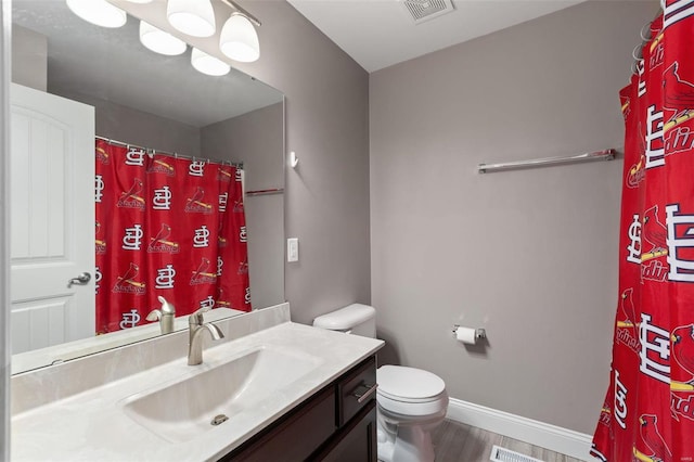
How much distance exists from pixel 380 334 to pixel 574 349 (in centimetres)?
117

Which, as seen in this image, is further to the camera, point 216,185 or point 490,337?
point 490,337

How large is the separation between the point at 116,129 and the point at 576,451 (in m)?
2.58

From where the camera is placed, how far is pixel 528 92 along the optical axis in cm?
184

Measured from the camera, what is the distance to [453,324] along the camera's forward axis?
6.74 ft

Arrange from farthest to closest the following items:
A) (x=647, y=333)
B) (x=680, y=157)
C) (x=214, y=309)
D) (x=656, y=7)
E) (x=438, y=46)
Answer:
1. (x=438, y=46)
2. (x=656, y=7)
3. (x=214, y=309)
4. (x=647, y=333)
5. (x=680, y=157)

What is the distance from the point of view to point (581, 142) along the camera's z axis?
1700mm

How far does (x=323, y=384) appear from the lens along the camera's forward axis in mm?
928

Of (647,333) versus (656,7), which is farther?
(656,7)

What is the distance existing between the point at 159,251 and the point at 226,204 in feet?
1.08

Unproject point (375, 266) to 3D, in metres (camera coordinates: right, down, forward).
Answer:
(0.21, 0.26, 2.36)

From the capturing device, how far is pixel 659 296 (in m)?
0.92

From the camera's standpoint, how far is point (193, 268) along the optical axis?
3.99ft

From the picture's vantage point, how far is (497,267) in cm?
193

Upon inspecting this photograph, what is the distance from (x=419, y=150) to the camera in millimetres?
2180

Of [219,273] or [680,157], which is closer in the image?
[680,157]

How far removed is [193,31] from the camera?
1.17 m

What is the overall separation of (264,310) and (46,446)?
0.85 metres

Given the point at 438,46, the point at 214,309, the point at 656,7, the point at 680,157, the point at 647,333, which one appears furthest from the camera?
the point at 438,46

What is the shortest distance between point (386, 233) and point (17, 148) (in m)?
1.90

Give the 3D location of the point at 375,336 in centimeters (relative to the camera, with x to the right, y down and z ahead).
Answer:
(20, 75, 225)

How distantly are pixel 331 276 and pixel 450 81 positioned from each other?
1466 mm

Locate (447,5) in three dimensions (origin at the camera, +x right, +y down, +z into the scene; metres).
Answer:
(0.53, -1.19, 1.69)
